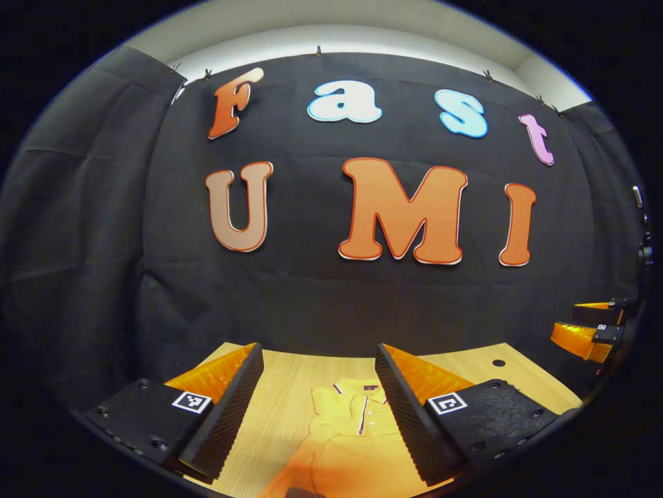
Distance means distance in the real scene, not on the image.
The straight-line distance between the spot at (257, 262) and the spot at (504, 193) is 88 centimetres.
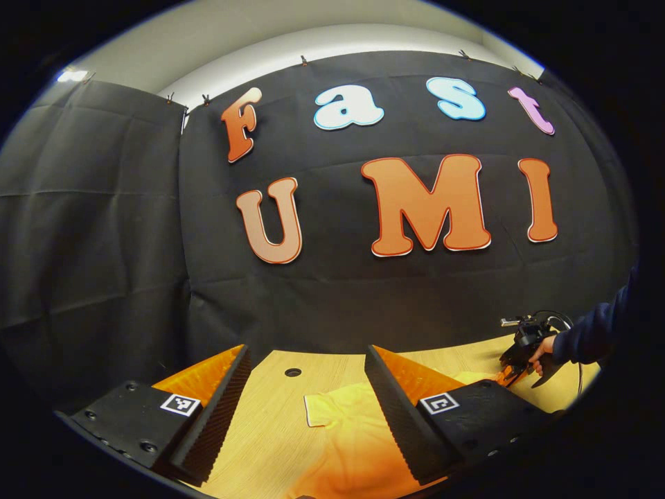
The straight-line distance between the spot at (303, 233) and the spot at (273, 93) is 70 centimetres.
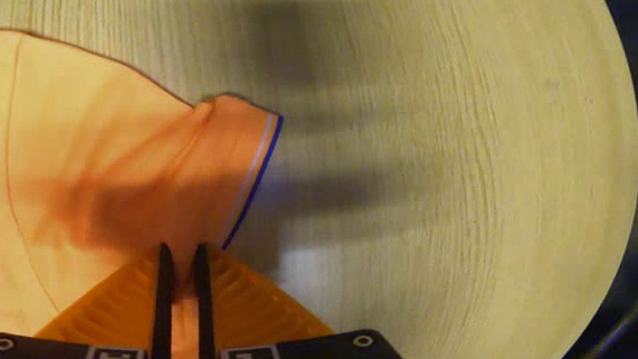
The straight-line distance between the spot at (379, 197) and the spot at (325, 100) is 5 centimetres.
